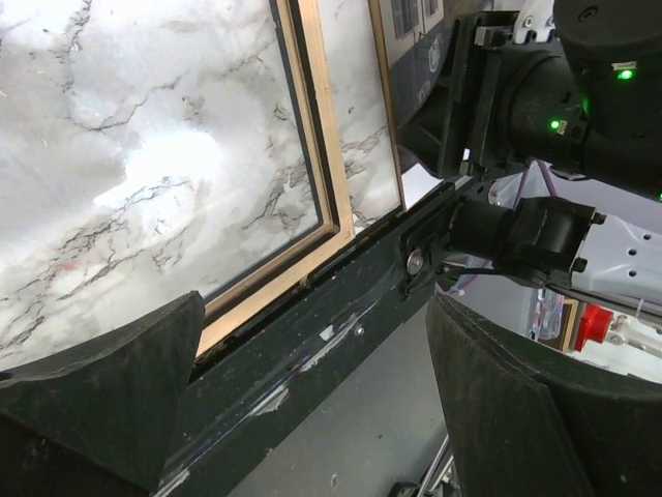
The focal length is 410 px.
So how much further back is pixel [414, 367] than pixel [202, 159], then, in inches? Answer in a sentence.
It's 11.5 inches deeper.
So how much further back is pixel [96, 30] than pixel [489, 370], then, in inches? Answer in a sentence.
It's 3.6 inches deeper.
So how much further back is pixel [253, 166] than pixel [139, 234], then, in inches? Answer in a sentence.
It's 1.6 inches deeper.
What's the range from the camera to pixel [131, 151], in inches? Answer in a sentence.
The camera is 8.2 inches from pixel [131, 151].
How far apart are pixel [489, 370] and pixel [202, 159] in real space, point to point, in inches? Tell me briefly.
~8.0 inches
